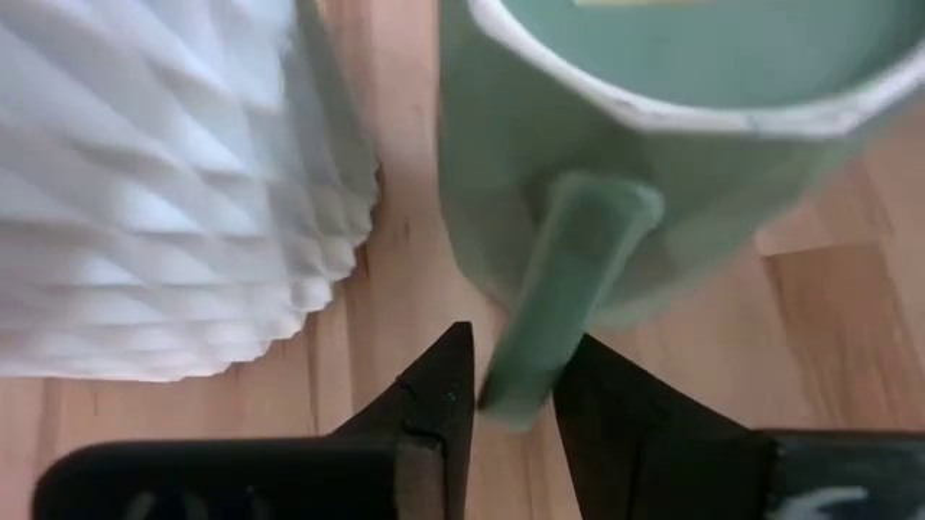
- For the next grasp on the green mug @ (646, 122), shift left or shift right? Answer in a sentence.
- Compared with the jaws, the green mug @ (646, 122) is off to the right.
